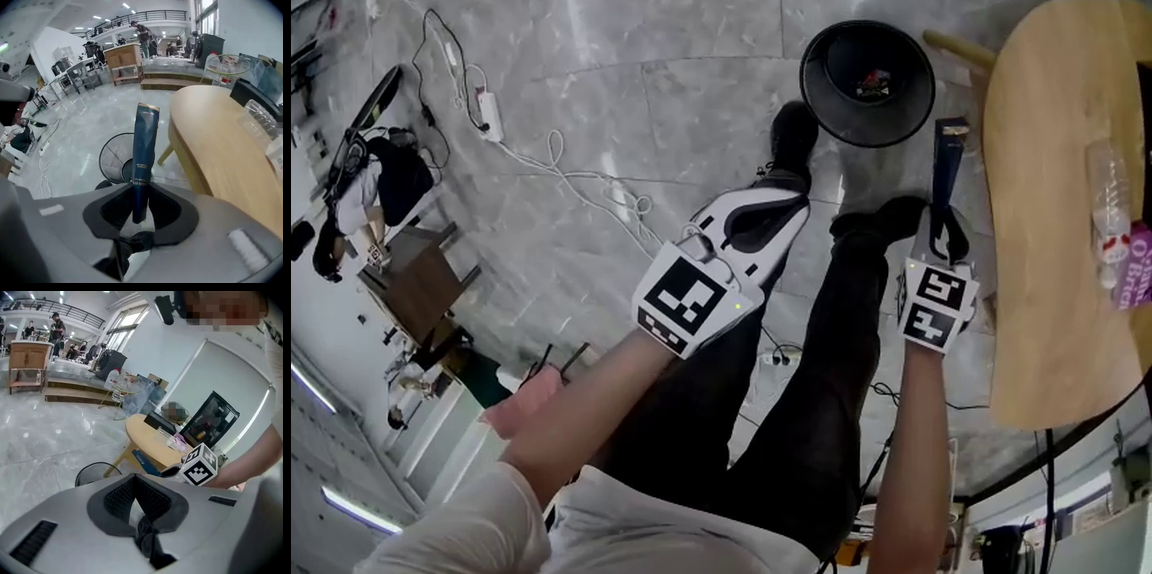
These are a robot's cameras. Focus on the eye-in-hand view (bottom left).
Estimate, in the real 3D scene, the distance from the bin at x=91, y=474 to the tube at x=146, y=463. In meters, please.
0.523 meters
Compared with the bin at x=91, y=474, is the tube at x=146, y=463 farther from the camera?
no
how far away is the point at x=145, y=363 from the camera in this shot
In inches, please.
74.6 inches
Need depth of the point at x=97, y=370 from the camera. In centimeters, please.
201.4 centimeters
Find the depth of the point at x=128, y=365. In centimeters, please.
221.7 centimeters
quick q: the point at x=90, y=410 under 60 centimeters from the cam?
no
